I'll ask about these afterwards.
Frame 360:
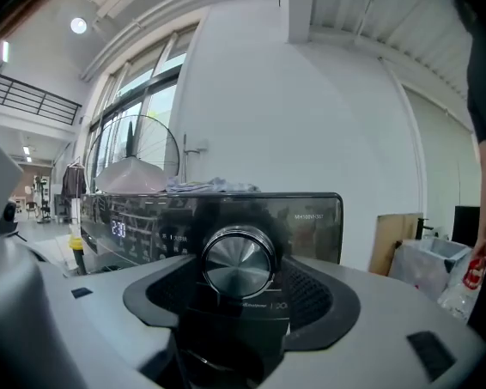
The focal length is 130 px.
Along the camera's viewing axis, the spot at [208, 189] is two hundred seventy millimetres out.
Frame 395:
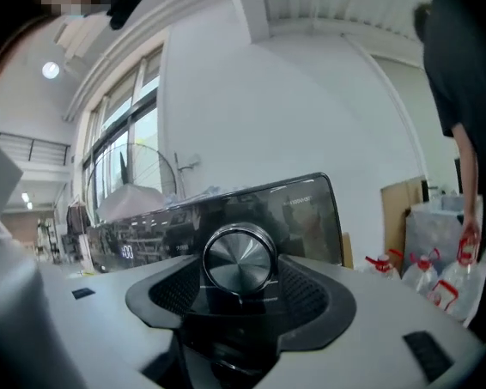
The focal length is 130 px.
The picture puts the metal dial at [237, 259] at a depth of one hundred five millimetres.
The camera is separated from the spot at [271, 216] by one hundred twenty-one millimetres.
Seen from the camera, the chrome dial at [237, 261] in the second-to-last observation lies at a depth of one hundred three millimetres.
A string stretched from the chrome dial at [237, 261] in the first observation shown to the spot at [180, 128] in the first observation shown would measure one thousand one hundred ninety-two millimetres.
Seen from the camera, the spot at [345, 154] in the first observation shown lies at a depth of seven hundred forty-nine millimetres.
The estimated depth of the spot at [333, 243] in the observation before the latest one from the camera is one hundred nine millimetres.
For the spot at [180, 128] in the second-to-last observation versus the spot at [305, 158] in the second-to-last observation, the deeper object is the spot at [180, 128] in the second-to-last observation.
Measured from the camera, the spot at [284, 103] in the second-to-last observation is eight hundred nineteen millimetres away.
